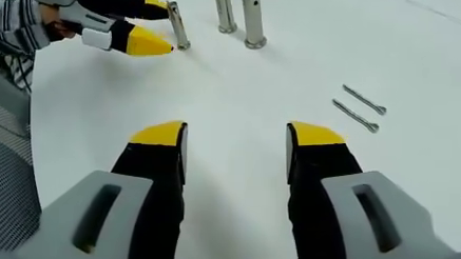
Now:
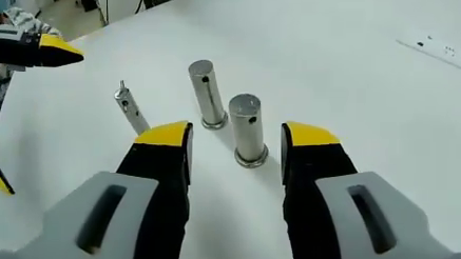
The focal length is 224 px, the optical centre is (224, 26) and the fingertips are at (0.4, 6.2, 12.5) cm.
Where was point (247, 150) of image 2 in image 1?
[253, 33]
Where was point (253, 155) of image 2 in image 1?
[257, 39]
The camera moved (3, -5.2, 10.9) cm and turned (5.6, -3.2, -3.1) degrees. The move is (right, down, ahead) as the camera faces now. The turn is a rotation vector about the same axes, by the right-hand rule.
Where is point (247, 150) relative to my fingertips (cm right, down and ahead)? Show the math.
Same point in image 1: (253, 33)
Lens distortion: too large to triangulate
Estimated depth ≈ 13.7 cm
Right of the camera ≈ 1.5 cm
Down from the camera ≈ 8.6 cm
Offset = (right, down, depth) - fingertips = (1.5, 8.6, 13.7) - (0.4, 6.2, 12.5) = (1.1, 2.4, 1.2) cm
Between the fingers? no
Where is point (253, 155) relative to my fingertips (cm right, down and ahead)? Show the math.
Same point in image 1: (257, 39)
Lens distortion: too large to triangulate
Estimated depth ≈ 14.1 cm
Right of the camera ≈ 2.1 cm
Down from the camera ≈ 9.3 cm
Offset = (right, down, depth) - fingertips = (2.1, 9.3, 14.1) - (0.4, 6.2, 12.5) = (1.7, 3.1, 1.6) cm
Between the fingers? no
